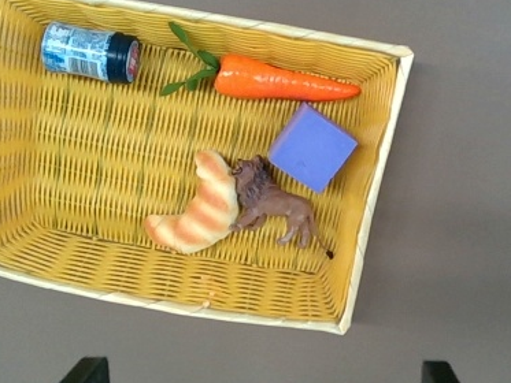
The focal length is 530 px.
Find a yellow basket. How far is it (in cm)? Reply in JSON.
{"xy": [78, 156], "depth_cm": 56.0}
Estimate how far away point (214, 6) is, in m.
0.530
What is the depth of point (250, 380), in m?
0.623
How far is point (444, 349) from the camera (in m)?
0.615
